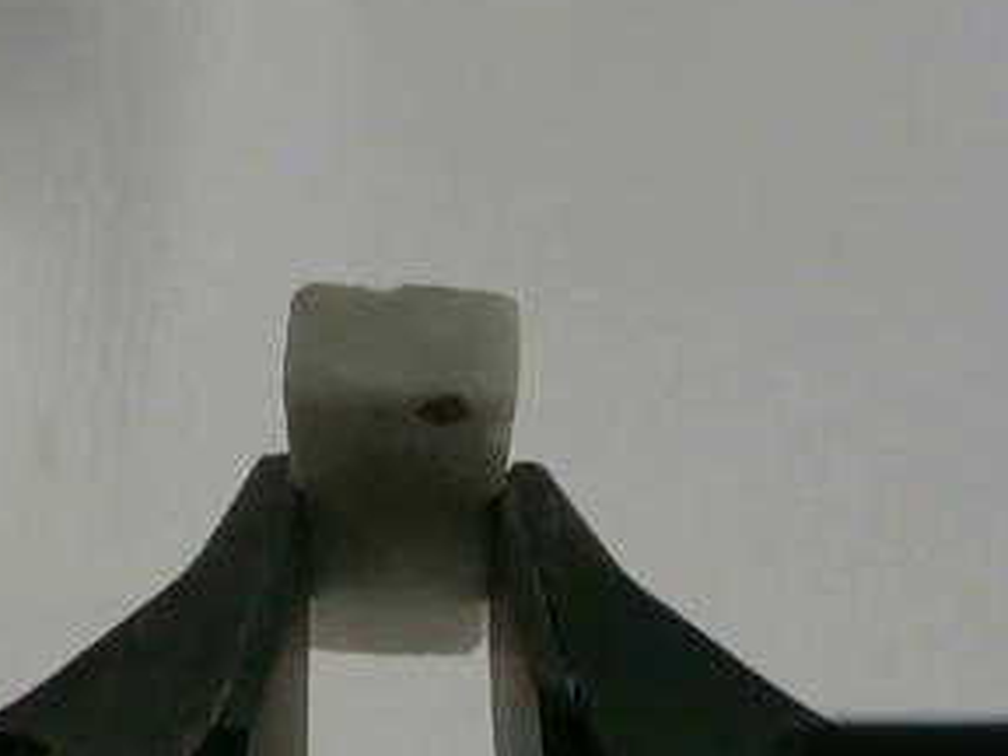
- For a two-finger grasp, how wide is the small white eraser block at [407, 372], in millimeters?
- 20 millimeters
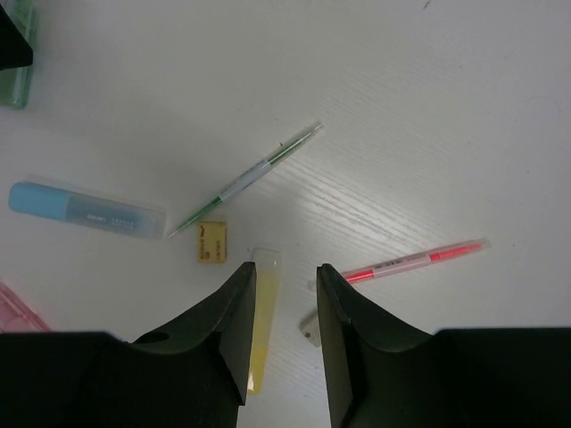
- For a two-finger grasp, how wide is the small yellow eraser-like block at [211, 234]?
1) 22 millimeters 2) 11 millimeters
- 1
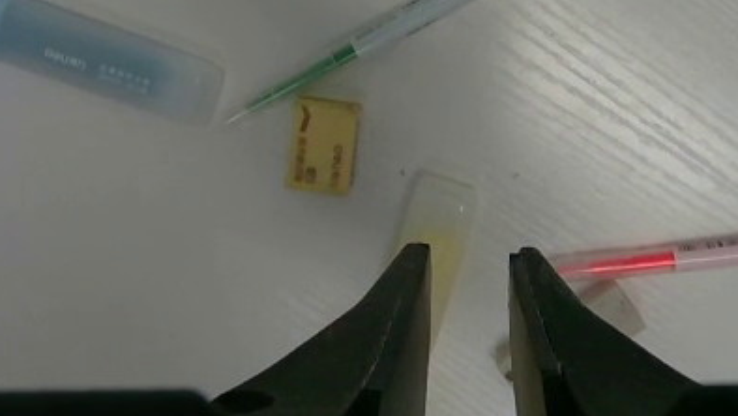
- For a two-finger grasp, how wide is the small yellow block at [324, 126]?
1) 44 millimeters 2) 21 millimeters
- 2
